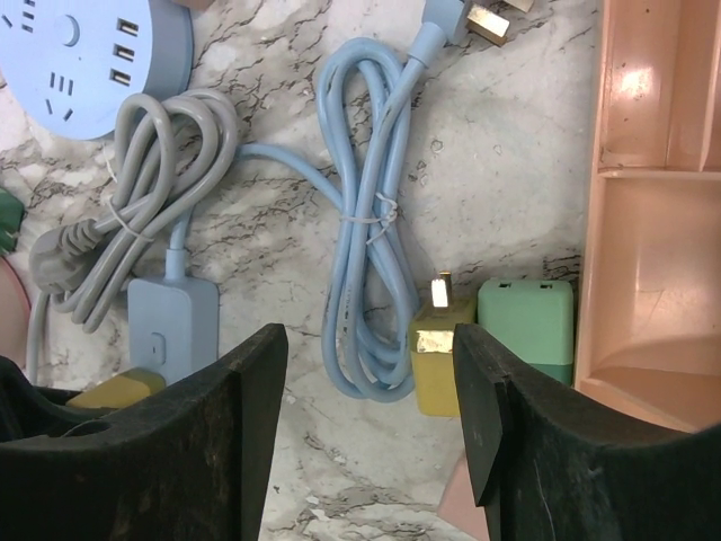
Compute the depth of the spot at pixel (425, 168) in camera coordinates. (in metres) Estimated at 0.23m.
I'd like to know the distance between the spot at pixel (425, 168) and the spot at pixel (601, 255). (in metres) It comes to 0.09m.
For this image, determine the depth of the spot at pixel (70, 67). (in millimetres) The spot at pixel (70, 67) sits about 262mm away.
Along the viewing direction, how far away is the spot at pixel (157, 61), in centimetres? Approximately 25cm.
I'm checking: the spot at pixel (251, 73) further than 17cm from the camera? Yep.
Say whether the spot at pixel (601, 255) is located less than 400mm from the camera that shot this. Yep.
